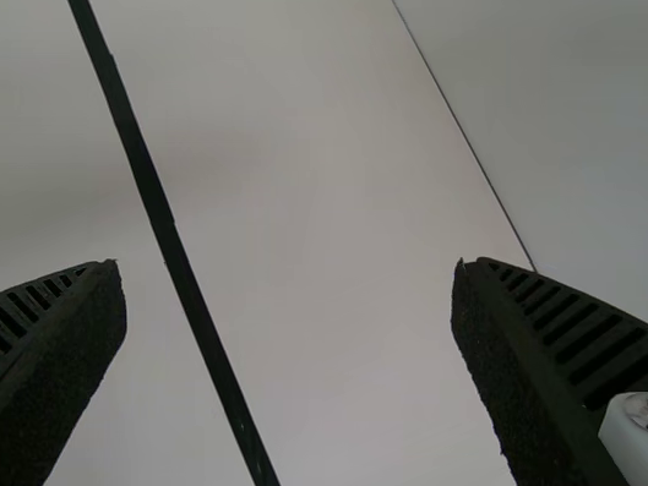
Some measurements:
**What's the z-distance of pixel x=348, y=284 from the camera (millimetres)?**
433

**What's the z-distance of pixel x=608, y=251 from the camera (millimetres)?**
395

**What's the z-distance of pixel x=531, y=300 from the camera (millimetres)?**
94

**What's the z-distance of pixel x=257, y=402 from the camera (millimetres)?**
392

